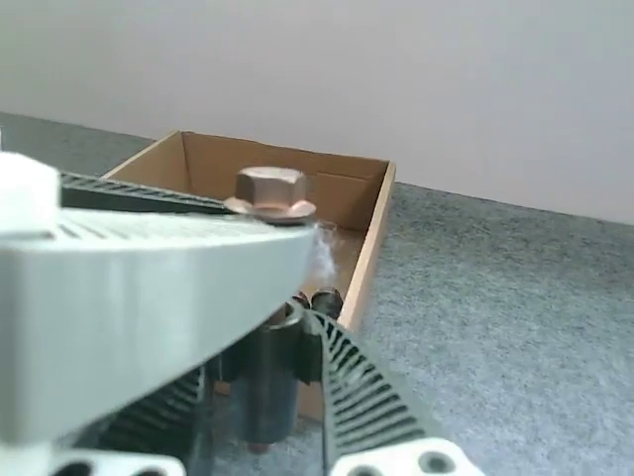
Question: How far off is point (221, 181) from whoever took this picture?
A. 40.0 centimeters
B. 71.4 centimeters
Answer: A.

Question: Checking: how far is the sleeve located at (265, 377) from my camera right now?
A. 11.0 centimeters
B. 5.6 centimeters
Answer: A.

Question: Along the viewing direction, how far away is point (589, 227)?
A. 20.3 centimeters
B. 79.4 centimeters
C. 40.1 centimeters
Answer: C.

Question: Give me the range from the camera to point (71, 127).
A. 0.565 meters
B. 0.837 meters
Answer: A.

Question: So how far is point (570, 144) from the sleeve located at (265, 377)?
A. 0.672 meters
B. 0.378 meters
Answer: B.

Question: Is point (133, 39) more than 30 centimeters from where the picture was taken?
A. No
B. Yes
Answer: B.

